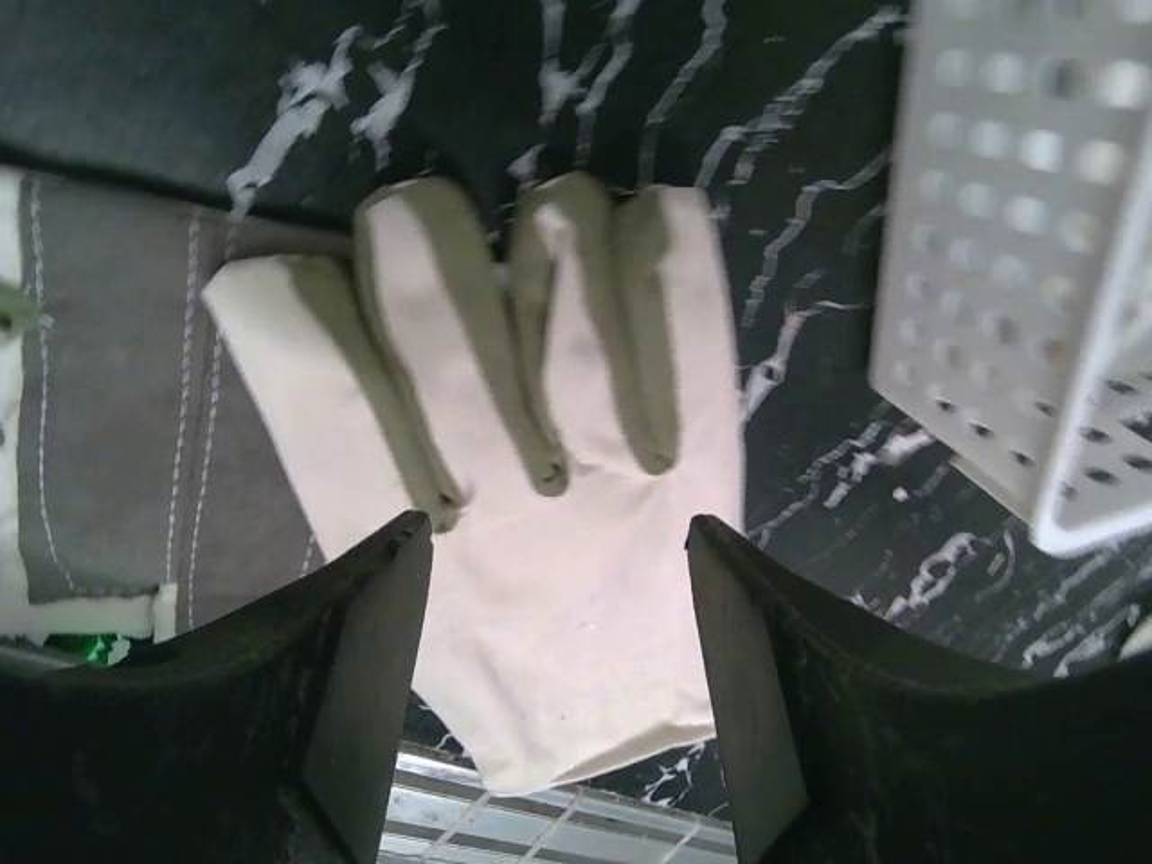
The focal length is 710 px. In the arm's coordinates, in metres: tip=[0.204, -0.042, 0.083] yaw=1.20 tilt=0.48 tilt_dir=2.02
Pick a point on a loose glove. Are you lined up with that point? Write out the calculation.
Loose glove: pixel (539, 542)
Spot straight below the gripper: (503, 426)
Gap right in the picture ≈ 0.010 m
Gap up in the picture ≈ -0.044 m
Picture right, in the arm's axes = (cos(yaw), sin(yaw)) = (cos(1.20), sin(1.20)) = (0.362, 0.932)
Picture up, in the arm's axes = (-sin(yaw), cos(yaw)) = (-0.932, 0.362)
Move = gap right × picture right + gap up × picture up = 0.010 × (0.362, 0.932) + (-0.044) × (-0.932, 0.362) = (0.045, -0.007) m
Goal = tip + move = (0.204, -0.042) + (0.045, -0.007) = (0.249, -0.049) m
Length of the move = √(0.045² + (-0.007)²) = 0.046 m
Lined up (within 0.02 m)? 0.046 ≥ 0.02, so no
